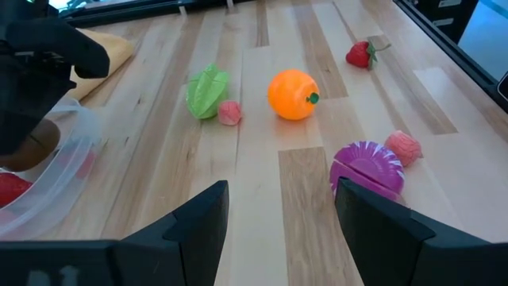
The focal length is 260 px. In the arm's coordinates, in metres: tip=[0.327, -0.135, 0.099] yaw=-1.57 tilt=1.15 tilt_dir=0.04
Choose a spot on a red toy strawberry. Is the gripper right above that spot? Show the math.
Red toy strawberry: at (360, 56)
Where the gripper would land: (286, 278)
Gap right in the picture ≈ 0.117 m
Gap up in the picture ≈ 0.250 m
Picture right, in the arm's axes = (cos(yaw), sin(yaw)) = (cos(-1.57), sin(-1.57)) = (0.001, -1.000)
Picture up, in the arm's axes = (-sin(yaw), cos(yaw)) = (1.000, 0.001)
Move = gap right · picture right + gap up · picture up = 0.117 · (0.001, -1.000) + 0.250 · (1.000, 0.001) = (0.250, -0.117) m
Goal = tip + move = (0.327, -0.135) + (0.250, -0.117) = (0.577, -0.252) m
Distance to move = √(0.250² + (-0.117)²) = 0.276 m
Lined up (within 0.02 m)? 0.276 ≥ 0.02, so no
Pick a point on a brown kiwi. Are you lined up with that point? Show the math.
Brown kiwi: at (37, 147)
Where the gripper would land: (286, 278)
Gap right in the picture ≈ -0.254 m
Gap up in the picture ≈ 0.128 m
Picture right, in the arm's axes = (cos(yaw), sin(yaw)) = (cos(-1.57), sin(-1.57)) = (0.001, -1.000)
Picture up, in the arm's axes = (-sin(yaw), cos(yaw)) = (1.000, 0.001)
Move = gap right · picture right + gap up · picture up = -0.254 · (0.001, -1.000) + 0.128 · (1.000, 0.001) = (0.128, 0.254) m
Goal = tip + move = (0.327, -0.135) + (0.128, 0.254) = (0.455, 0.119) m
Distance to move = √(0.128² + 0.254²) = 0.284 m
Lined up (within 0.02 m)? 0.284 ≥ 0.02, so no
